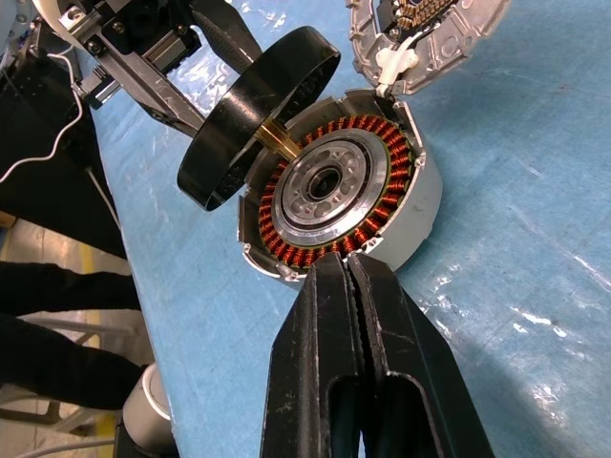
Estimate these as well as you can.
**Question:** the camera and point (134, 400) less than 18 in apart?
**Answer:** Yep.

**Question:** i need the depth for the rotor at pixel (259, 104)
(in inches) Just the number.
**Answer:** 4.6

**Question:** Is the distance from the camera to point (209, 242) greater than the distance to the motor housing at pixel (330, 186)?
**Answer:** Yep.

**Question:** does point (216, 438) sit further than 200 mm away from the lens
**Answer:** Nope.

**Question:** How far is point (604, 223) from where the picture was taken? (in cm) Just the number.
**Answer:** 11.7

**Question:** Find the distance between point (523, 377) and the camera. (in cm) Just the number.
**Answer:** 11.2

